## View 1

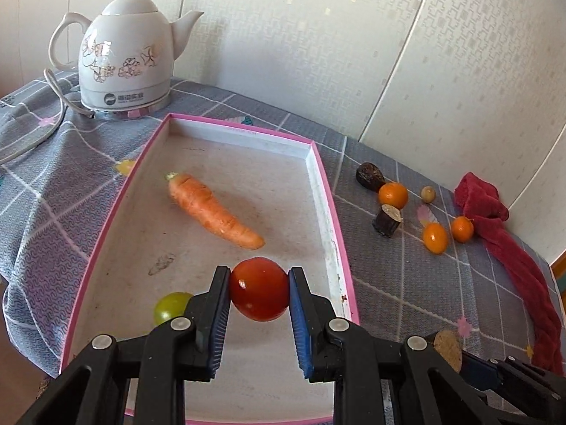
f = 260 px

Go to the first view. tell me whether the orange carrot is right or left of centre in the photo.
left

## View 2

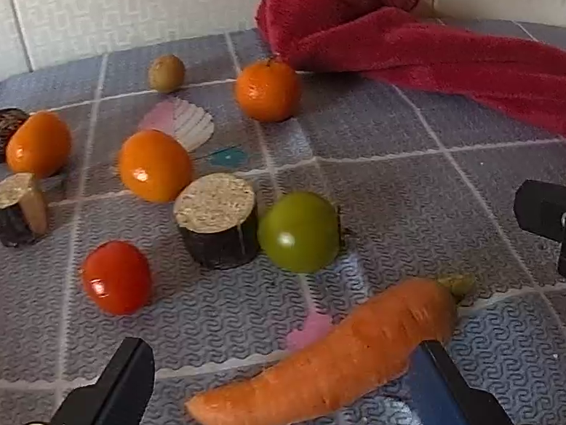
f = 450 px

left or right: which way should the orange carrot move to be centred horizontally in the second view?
left

